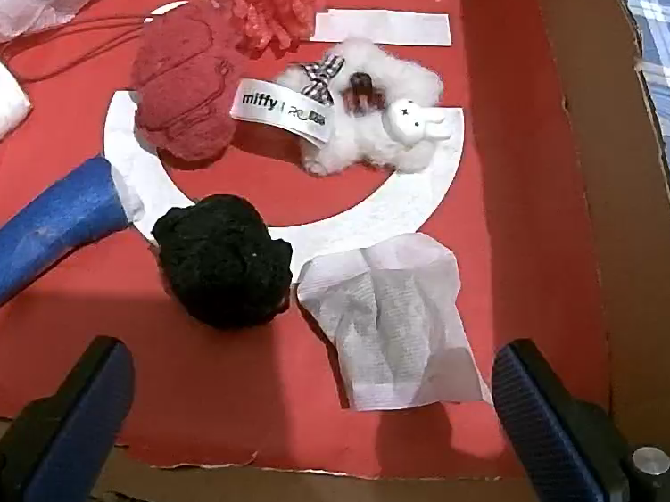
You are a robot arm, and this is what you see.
In photo terms, if a rope tied to the red sponge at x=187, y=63 is pulled rightwards, does the red sponge move away from the centre or toward the centre?
Toward the centre.
Scanning the photo bottom row first and moving up, which gets encountered earlier, the red sponge or the blue roll?
The blue roll.
Nudge the blue roll a little leftward in the picture: are the black yarn ball and the blue roll then closer together or further apart?
Further apart.
If the blue roll were knocked straight sideways toward the farther of the photo's left and right edges, which edge would it head for, right or left?
Right.
